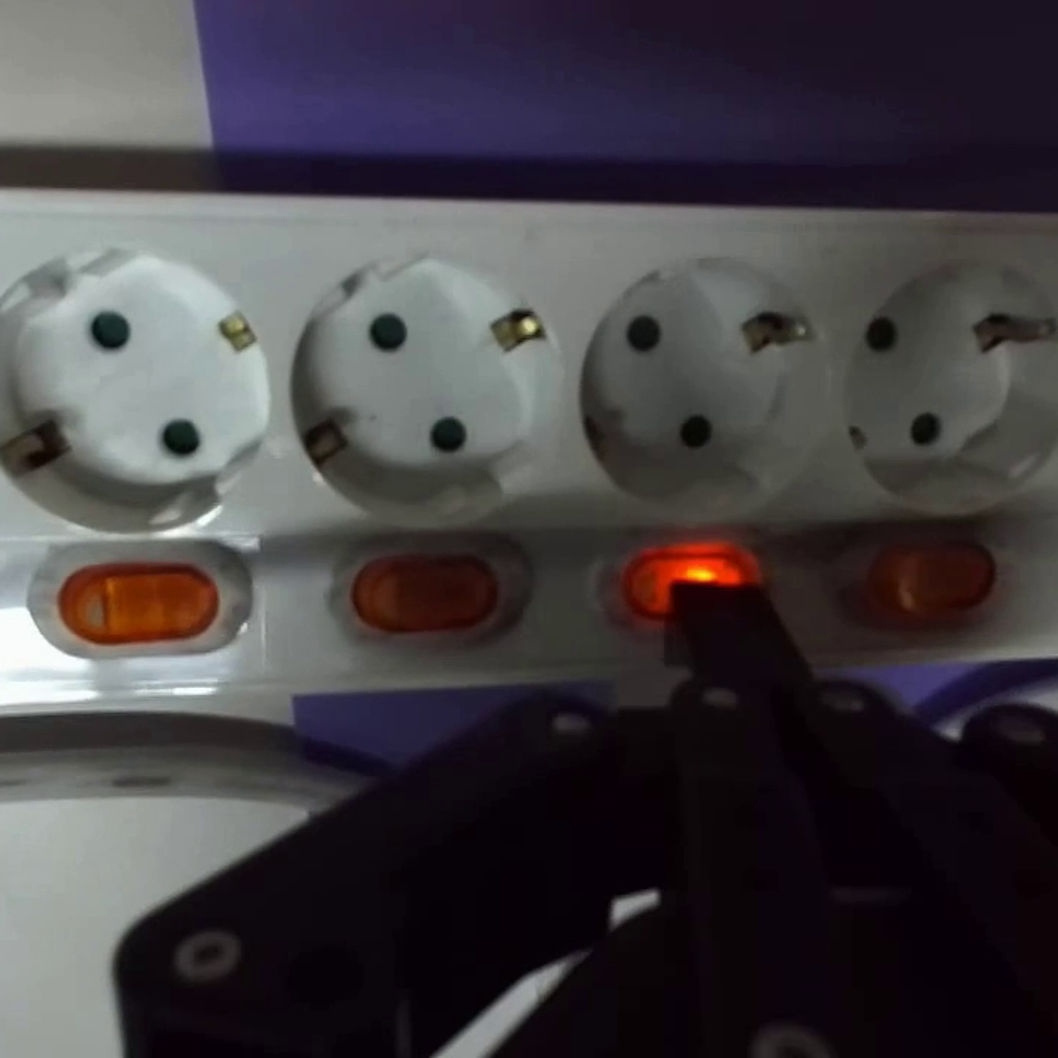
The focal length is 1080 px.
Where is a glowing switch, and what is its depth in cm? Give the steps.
Location: (676, 562)
Opposite edges: (622, 597), (745, 550)
Apparent span = √((745 − 622)² + (597 − 550)²) = 132 px
Actual span ≈ 2.1 cm
Depth = focal length × actual span ÷ apparent span = 1080 × 2.1 ÷ 132 = 17.2 cm
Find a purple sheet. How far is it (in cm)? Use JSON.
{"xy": [832, 88], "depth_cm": 19.8}
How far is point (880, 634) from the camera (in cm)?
18.0
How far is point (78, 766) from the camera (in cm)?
18.9
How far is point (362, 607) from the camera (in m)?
0.163
